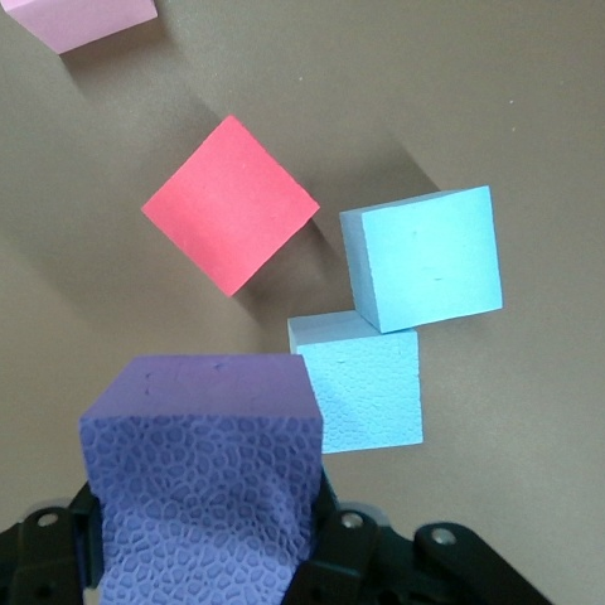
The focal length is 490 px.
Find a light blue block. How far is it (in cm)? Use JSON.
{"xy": [420, 252], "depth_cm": 23.2}
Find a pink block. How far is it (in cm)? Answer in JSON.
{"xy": [230, 208], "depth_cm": 23.1}
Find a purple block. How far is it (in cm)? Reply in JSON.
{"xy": [202, 444], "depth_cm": 11.9}
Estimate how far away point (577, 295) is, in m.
0.294
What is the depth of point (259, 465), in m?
0.120
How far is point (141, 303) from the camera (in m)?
0.300
